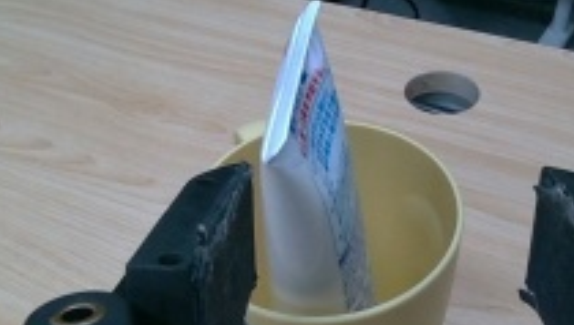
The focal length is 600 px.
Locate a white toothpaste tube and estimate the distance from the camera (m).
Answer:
[312, 178], 0.134 m

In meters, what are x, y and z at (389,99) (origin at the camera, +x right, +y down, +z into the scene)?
(0.069, -0.042, 0.391)

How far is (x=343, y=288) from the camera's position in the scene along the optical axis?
0.530ft

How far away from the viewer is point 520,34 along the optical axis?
1.56m

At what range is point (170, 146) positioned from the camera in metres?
0.38

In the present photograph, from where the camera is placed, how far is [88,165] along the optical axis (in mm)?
375

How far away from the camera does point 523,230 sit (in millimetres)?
293

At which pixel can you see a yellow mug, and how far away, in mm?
[356,315], 153 mm

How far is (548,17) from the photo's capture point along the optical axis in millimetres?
1606

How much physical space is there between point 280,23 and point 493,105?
19.0cm

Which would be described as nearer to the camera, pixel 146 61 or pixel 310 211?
pixel 310 211

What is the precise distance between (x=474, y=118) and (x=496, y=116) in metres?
0.01

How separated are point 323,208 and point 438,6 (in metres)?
1.69

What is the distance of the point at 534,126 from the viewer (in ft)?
1.16

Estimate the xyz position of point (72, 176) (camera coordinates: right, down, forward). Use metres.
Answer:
(-0.126, 0.008, 0.368)

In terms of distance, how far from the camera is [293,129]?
0.395ft

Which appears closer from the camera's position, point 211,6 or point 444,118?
point 444,118

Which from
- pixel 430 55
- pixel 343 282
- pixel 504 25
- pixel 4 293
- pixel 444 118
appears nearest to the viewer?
pixel 343 282

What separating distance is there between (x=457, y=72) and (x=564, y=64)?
75 mm
